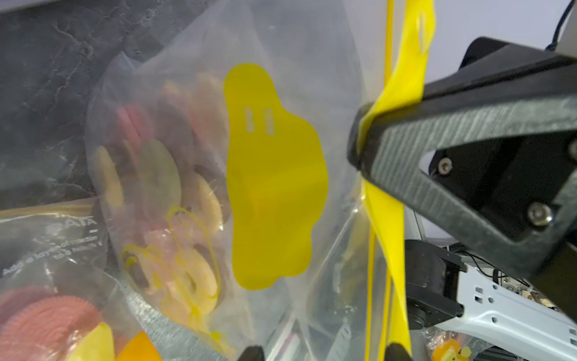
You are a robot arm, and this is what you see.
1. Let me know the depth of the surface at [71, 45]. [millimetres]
199 millimetres.
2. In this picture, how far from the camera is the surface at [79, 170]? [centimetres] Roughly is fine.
20 centimetres.
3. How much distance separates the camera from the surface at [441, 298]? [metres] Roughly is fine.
Around 0.27 metres.
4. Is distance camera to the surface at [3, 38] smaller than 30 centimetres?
yes
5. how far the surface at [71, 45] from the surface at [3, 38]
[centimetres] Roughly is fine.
approx 3 centimetres
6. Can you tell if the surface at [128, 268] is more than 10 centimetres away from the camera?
yes
